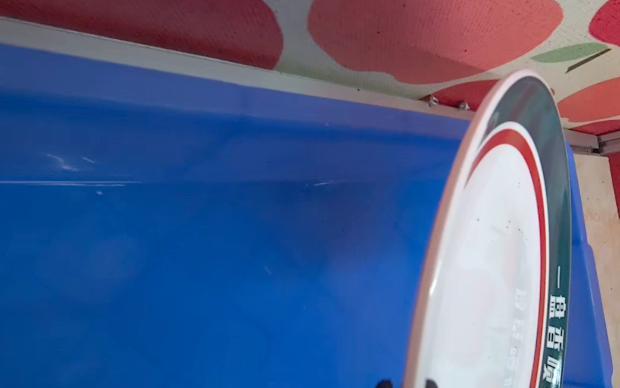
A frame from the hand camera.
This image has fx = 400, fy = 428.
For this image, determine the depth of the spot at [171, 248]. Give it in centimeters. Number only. 21.1
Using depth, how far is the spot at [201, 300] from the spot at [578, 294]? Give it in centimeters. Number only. 24.5
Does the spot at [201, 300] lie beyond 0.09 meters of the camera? Yes.
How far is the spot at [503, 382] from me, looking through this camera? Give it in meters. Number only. 0.167
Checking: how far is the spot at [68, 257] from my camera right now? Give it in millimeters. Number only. 193
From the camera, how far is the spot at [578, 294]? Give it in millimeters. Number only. 255
